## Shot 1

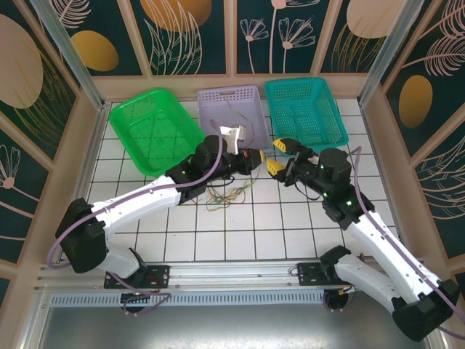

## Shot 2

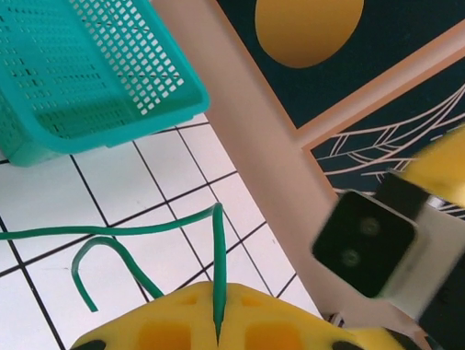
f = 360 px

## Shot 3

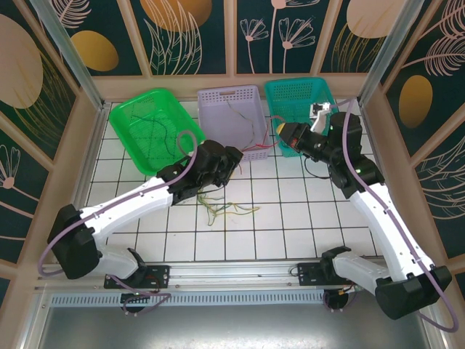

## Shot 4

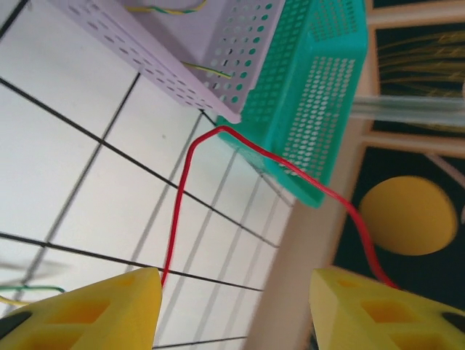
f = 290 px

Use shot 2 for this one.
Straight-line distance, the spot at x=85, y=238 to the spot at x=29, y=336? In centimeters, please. 10.3 centimetres
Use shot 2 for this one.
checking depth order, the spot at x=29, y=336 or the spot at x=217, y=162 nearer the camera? The spot at x=29, y=336
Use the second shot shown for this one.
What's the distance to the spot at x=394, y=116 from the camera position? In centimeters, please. 55.8 centimetres
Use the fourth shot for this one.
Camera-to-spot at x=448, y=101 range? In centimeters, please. 63.8 centimetres
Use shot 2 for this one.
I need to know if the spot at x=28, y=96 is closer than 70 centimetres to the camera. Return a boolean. True
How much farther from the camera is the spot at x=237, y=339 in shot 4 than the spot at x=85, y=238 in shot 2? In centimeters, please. 21.6 centimetres
